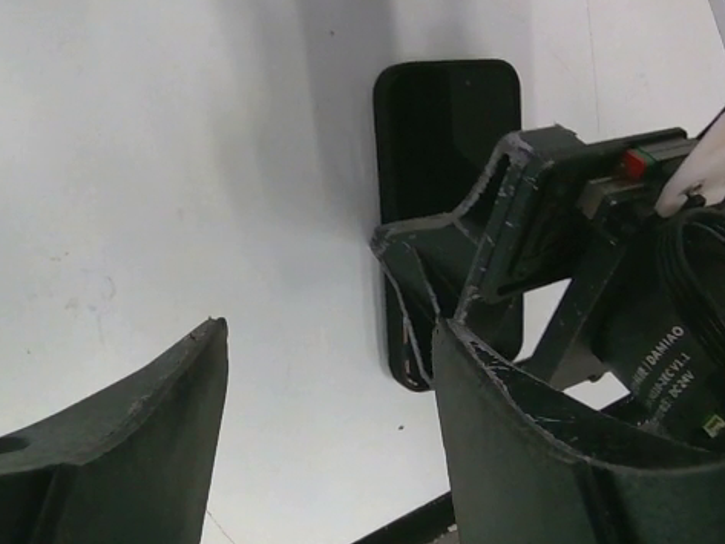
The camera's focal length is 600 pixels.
Prompt: In this image, which is closer: the point at x=446, y=52 or the point at x=68, y=48? Reply in plain English.
Response: the point at x=68, y=48

Prompt: In this image, which is closer: the point at x=42, y=23 or the point at x=46, y=429? Reply in plain English.
Response: the point at x=46, y=429

Prompt: In this image, which is closer: the point at x=469, y=77 or the point at x=719, y=419? Reply in plain English.
Response: the point at x=719, y=419

